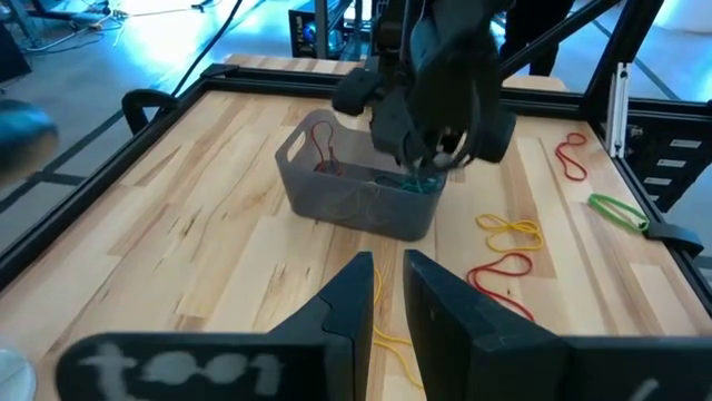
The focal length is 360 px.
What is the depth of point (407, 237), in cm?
42.6
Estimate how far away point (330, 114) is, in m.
0.50
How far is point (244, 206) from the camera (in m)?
0.47
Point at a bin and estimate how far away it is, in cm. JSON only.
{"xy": [358, 193], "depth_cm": 39.4}
